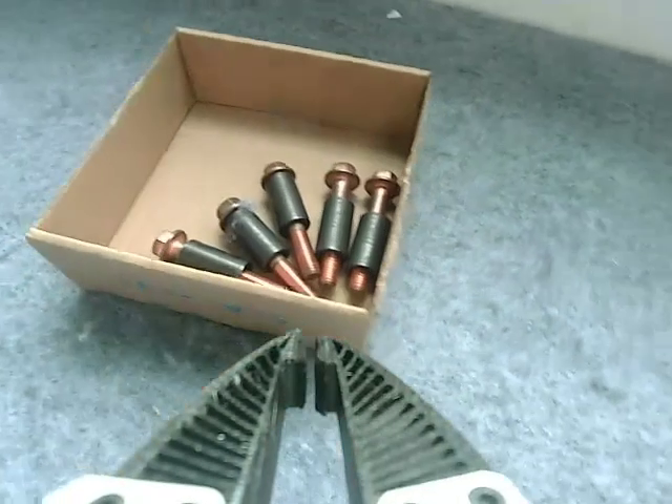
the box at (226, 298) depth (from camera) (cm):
20.4
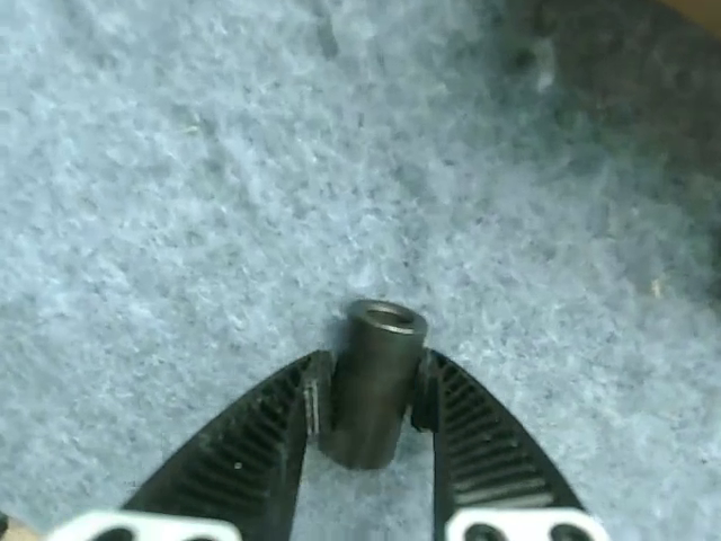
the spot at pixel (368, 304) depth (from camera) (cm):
11.5
